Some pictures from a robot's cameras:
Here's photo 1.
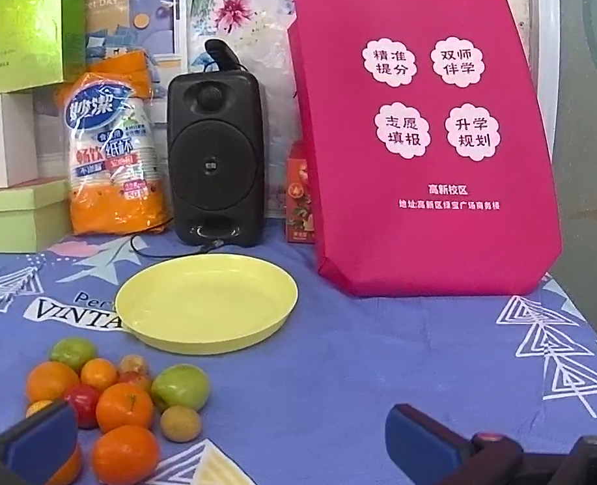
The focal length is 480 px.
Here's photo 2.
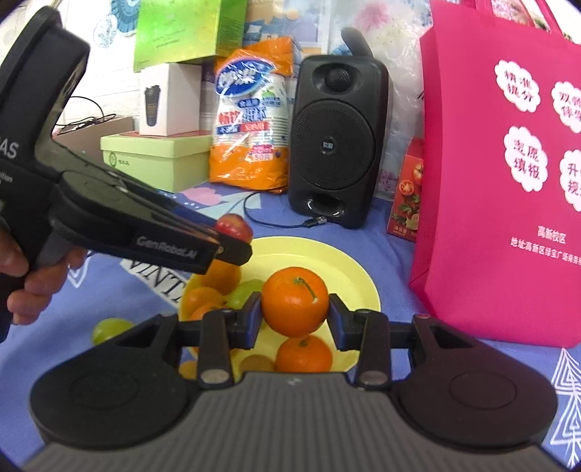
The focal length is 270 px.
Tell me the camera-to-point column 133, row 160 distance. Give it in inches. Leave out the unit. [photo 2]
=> 17.9
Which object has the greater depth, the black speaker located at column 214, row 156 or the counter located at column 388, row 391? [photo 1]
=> black speaker
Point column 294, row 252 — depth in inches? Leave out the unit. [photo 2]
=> 12.2
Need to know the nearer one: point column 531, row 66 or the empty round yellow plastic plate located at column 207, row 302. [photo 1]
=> empty round yellow plastic plate located at column 207, row 302
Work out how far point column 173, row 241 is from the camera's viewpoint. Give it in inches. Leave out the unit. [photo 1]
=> 26.3
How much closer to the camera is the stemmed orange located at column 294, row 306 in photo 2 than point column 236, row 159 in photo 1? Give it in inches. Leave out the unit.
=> 19.3
